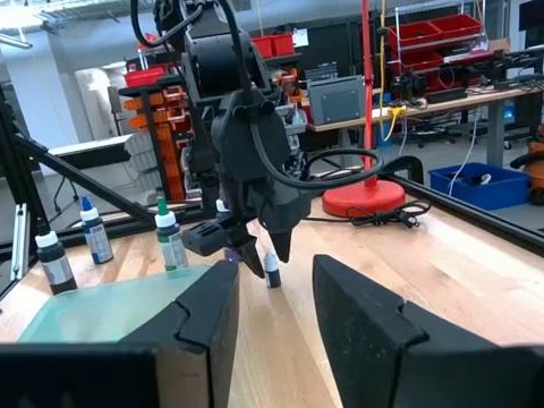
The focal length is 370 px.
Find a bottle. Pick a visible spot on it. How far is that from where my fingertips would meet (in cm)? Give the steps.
Where the fingertips would meet: at (276, 268), depth ≈ 10.9 cm
Bottle: at (94, 230), depth ≈ 60.3 cm
Ahead = object depth - fingertip depth = 60.3 - 10.9 = 49.4 cm
Right of the fingertips ≈ -25.2 cm
Down from the fingertips ≈ 2.3 cm
Distance = √(ahead² + right² + down²) = √(49.4² + (-25.2)² + 2.3²) = 55.5 cm
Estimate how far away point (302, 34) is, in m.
3.476
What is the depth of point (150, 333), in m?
0.061
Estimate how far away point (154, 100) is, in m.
2.461
